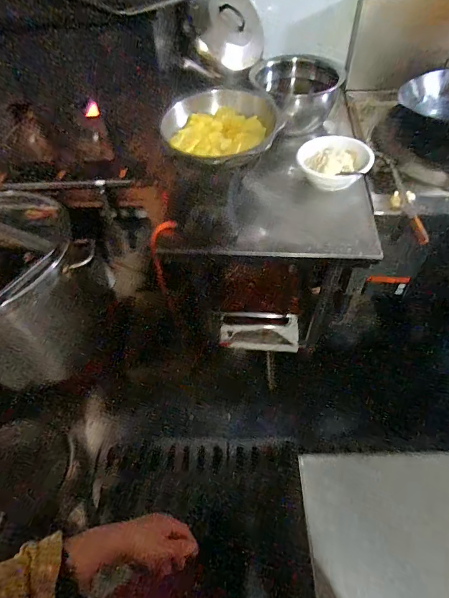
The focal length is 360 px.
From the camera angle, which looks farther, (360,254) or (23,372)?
(23,372)

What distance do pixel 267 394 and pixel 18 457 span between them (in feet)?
3.08

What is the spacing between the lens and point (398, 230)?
1.12 m

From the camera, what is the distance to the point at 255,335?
58.91 inches

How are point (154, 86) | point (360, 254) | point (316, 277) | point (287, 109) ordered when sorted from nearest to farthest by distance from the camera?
1. point (360, 254)
2. point (154, 86)
3. point (287, 109)
4. point (316, 277)

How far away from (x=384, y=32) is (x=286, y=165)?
0.62 m

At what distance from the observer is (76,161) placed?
1225 mm

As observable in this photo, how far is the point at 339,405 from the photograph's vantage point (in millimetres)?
1384

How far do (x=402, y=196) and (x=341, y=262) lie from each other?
0.35 m

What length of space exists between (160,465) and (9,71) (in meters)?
1.40

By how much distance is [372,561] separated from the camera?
0.54m

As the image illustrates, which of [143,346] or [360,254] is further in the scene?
[143,346]

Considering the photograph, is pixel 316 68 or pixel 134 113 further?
pixel 316 68

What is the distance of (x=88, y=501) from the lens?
133.5 centimetres

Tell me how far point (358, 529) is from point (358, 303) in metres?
0.90

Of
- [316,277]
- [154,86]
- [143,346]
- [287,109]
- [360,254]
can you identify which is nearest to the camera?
[360,254]

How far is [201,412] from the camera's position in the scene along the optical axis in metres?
1.51

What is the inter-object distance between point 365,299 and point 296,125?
663 mm

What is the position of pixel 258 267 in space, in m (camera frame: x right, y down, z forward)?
(0.136, -0.126, 1.454)

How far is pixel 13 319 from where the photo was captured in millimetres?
1174

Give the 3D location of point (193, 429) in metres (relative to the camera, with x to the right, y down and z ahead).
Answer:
(-0.126, 0.537, 1.488)

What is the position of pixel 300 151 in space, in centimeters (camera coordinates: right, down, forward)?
(23.8, -46.1, 113.1)

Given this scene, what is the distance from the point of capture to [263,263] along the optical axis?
145.0 centimetres
